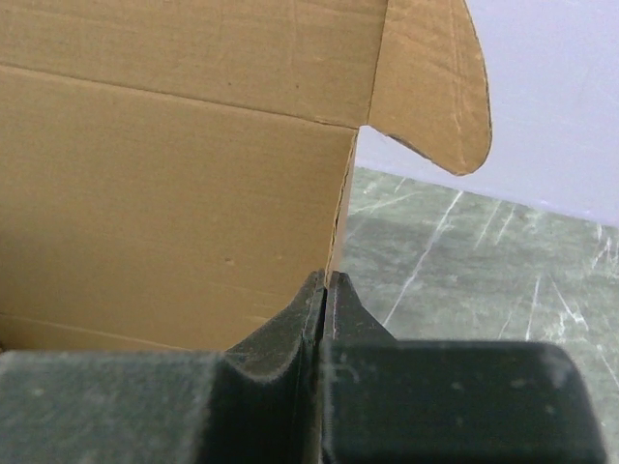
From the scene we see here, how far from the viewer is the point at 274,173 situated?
17.3cm

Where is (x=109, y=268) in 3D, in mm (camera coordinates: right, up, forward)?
(-105, -19, 231)

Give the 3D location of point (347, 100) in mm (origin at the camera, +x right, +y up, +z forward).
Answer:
(13, 46, 144)

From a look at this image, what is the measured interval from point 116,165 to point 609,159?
17.87 inches

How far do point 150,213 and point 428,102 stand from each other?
0.455ft

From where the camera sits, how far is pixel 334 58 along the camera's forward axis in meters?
0.14

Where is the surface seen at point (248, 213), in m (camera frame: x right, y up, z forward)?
(-0.027, 0.008, 0.189)

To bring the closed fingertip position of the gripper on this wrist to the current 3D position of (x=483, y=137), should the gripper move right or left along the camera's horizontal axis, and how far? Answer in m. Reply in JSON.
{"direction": "right", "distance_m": 0.041}

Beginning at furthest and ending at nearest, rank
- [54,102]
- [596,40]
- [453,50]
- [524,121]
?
[524,121] > [596,40] > [54,102] > [453,50]

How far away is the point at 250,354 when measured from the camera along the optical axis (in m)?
0.08

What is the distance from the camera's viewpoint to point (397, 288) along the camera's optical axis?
392 millimetres

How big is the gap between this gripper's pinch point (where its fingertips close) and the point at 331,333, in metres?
0.06

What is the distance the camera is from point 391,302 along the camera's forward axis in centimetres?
38.2

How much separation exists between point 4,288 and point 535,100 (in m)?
0.45

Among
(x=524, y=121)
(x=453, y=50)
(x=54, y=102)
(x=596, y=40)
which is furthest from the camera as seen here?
(x=524, y=121)

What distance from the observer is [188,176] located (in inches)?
7.25

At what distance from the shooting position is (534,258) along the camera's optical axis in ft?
1.37

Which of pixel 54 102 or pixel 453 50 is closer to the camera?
pixel 453 50

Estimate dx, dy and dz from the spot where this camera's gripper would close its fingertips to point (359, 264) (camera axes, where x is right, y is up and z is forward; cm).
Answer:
(4.2, -1.4, 26.1)

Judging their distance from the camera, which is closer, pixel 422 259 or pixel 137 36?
pixel 137 36

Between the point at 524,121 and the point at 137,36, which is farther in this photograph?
the point at 524,121

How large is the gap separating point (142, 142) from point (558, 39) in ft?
1.17

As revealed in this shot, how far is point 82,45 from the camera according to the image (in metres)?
0.16

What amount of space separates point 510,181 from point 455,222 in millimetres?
87

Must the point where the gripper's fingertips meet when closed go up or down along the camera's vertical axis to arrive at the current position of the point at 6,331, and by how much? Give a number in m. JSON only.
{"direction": "down", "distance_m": 0.047}

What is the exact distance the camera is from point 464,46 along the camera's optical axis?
0.345 feet

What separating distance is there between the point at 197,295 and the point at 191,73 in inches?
4.72
